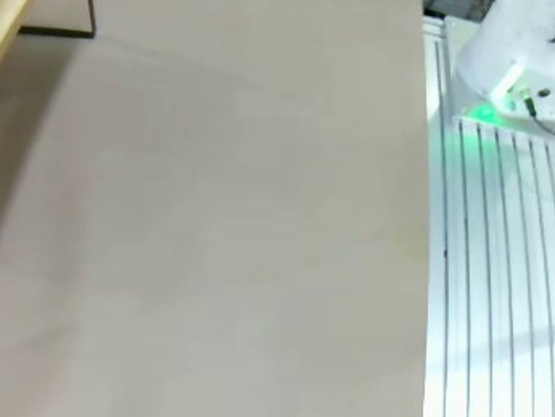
- How far does the camera sit from the spot at pixel (78, 2)?
- ~68.6 centimetres
- From where this photo was taken, how far away is the spot at pixel (172, 255)?
- ~52.0 centimetres
- Is the spot at pixel (475, 324) or the spot at pixel (103, 243) the nearer one?
- the spot at pixel (103, 243)
- Need depth of the spot at pixel (534, 99) from the camera.
- ~85.8 centimetres
- the depth at the spot at pixel (300, 338)?
- ~49.5 centimetres
- I want to know how far the spot at pixel (179, 388) is from the camera.
- ~45.6 centimetres
